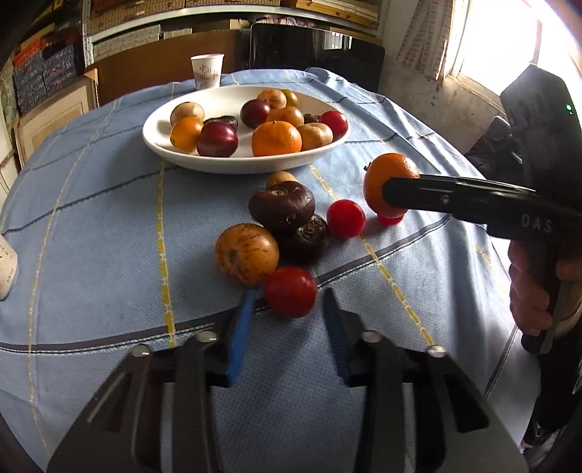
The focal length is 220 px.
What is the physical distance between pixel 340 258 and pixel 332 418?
0.114 metres

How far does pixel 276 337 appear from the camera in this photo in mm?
125

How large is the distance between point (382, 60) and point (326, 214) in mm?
1713

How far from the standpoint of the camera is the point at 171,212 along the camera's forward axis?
0.174 m

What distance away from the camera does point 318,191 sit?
0.691 ft

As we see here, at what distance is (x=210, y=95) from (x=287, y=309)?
0.347 meters

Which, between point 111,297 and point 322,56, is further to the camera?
point 322,56

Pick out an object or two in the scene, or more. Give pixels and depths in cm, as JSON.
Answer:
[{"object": "paper cup", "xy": [206, 71], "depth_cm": 34.6}, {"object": "white plate", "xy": [236, 166], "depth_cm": 16.9}]

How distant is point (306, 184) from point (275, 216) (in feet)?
0.312

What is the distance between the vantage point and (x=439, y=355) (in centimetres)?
6.1

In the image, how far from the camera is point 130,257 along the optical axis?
14.3cm

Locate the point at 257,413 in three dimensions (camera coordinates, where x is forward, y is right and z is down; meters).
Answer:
(0.094, -0.017, 0.095)

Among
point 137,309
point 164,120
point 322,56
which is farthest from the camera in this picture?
point 322,56

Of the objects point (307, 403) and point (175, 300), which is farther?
point (175, 300)

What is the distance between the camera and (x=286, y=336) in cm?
12.6

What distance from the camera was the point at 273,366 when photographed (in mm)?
113

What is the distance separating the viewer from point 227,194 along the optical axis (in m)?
0.194

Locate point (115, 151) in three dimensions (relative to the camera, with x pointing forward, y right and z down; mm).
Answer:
(227, -241, -123)
